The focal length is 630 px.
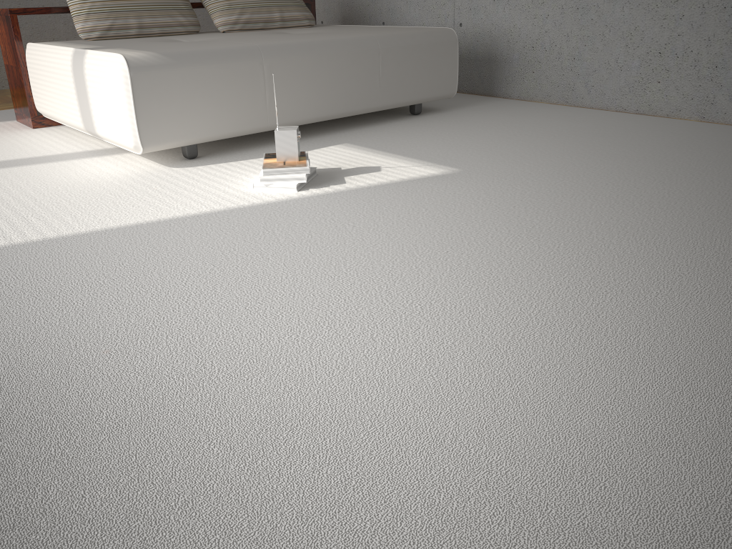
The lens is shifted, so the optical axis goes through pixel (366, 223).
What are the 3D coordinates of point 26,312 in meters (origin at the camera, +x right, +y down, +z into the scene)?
(-0.85, 0.22, 1.59)

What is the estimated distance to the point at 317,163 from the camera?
9.64ft

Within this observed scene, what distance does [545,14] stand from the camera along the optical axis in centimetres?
417

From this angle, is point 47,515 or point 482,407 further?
point 482,407

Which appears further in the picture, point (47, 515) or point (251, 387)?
point (251, 387)

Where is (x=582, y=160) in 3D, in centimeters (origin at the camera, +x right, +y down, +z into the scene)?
(98, -29, 285)

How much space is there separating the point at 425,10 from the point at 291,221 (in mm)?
3313

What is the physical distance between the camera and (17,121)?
13.9 feet

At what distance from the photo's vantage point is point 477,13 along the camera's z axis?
15.0 feet

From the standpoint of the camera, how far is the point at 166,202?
7.97ft

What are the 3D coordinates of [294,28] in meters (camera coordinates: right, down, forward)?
(-0.50, -1.38, 4.48)

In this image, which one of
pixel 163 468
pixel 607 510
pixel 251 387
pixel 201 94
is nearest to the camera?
pixel 607 510

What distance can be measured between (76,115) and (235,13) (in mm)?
1395

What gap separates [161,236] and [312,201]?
0.58 metres

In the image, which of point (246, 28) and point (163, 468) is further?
point (246, 28)

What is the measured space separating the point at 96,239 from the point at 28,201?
2.05ft

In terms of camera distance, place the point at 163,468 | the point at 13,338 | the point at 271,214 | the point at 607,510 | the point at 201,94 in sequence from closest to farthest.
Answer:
the point at 607,510, the point at 163,468, the point at 13,338, the point at 271,214, the point at 201,94

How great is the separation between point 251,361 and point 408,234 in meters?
0.82

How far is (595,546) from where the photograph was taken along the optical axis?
0.88 m

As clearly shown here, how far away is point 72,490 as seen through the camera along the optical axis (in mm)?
1005

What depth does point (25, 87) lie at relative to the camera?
388 centimetres

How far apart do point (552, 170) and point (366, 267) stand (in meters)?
1.26

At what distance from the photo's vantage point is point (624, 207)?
7.29 feet
